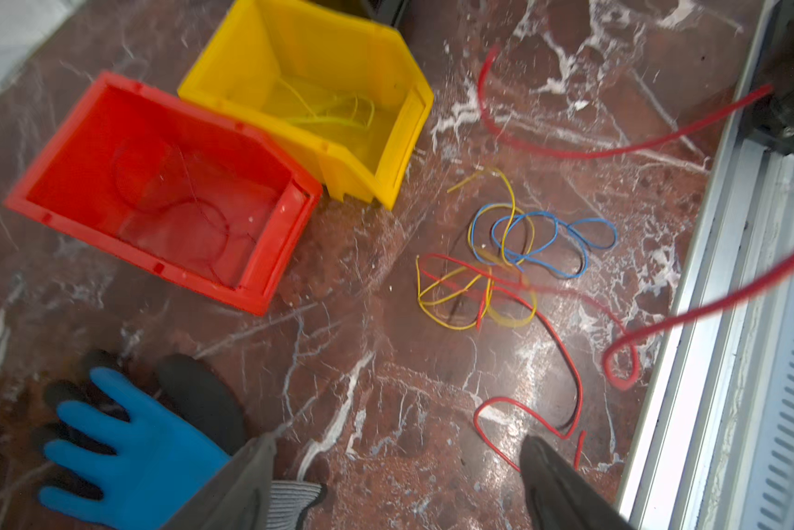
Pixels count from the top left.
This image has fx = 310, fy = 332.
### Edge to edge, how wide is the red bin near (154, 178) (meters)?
0.119 m

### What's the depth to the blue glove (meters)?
0.226 m

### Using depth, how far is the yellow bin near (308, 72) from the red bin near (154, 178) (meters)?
0.186 m

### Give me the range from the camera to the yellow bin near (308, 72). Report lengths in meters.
0.329 m

